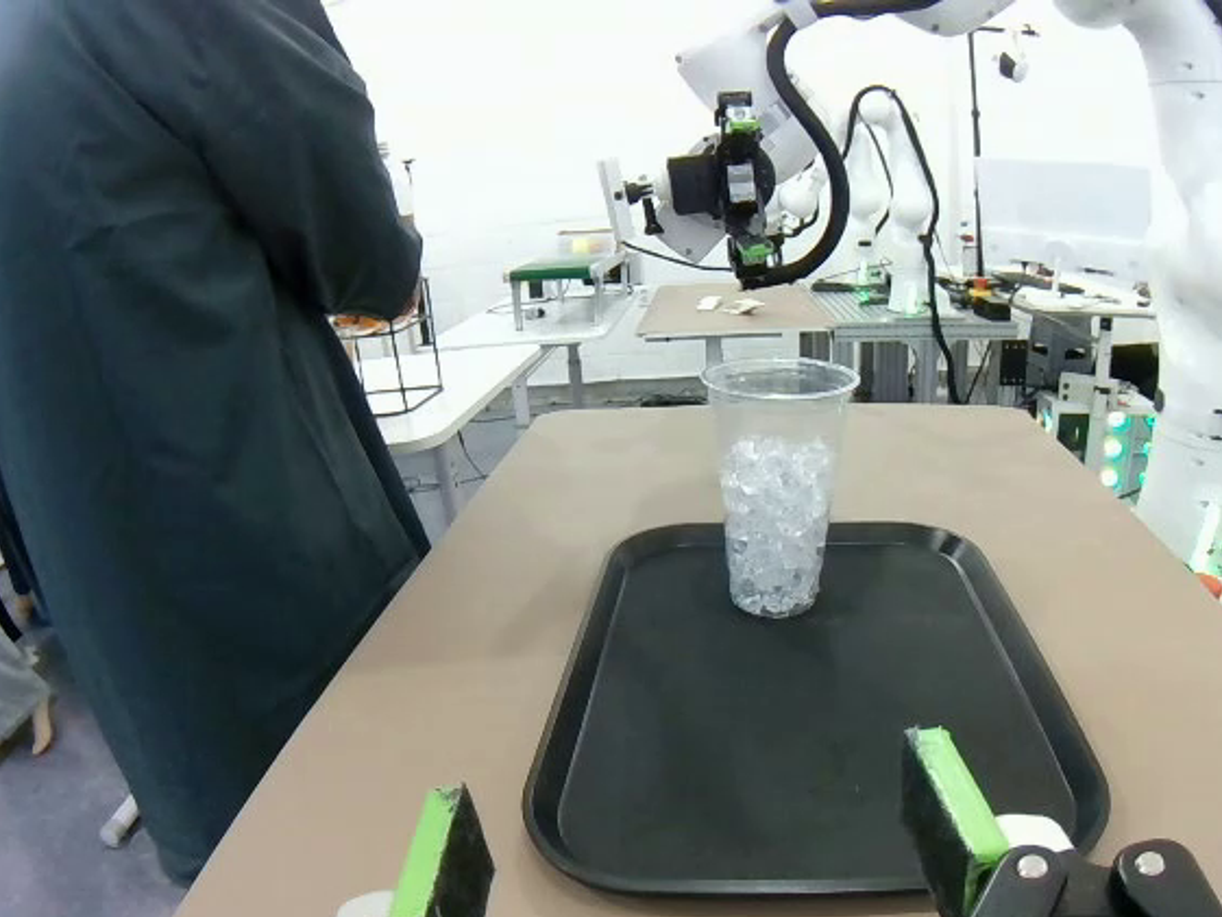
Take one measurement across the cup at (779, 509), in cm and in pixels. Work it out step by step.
Actual size ~ 15.9 cm
Endpoints: (779, 360), (779, 617)
Size in pixels = 617 - 360 = 257 px
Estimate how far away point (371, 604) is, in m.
0.573
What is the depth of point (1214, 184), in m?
0.564
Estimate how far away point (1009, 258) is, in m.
2.300
